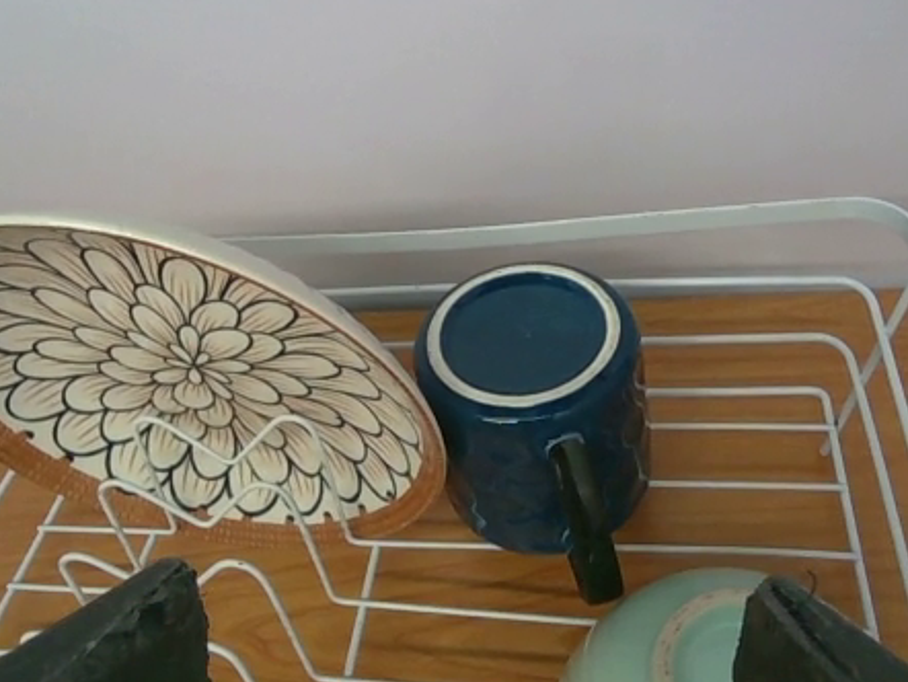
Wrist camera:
Splitting the image down the middle and listing items per half, on which half's list, left or right, does the rack @ [867, 415] not appear? Answer: left
To move the plate @ [46, 333] to the centre of the picture, should it be slid left or right? Answer: right
